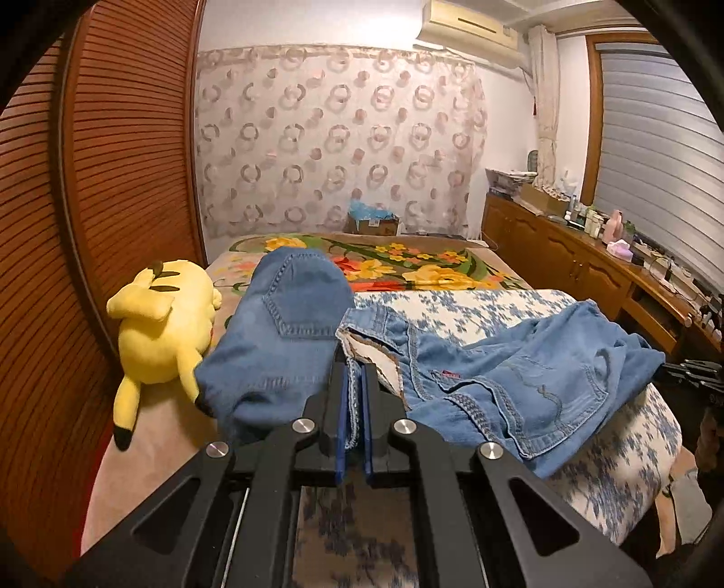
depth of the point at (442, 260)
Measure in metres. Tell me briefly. Roughly 1.25 metres from the viewpoint.
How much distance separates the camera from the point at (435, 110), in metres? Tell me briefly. Roughly 1.57 metres from the viewpoint.
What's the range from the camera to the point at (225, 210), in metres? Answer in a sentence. It's roughly 1.81 metres from the lens.
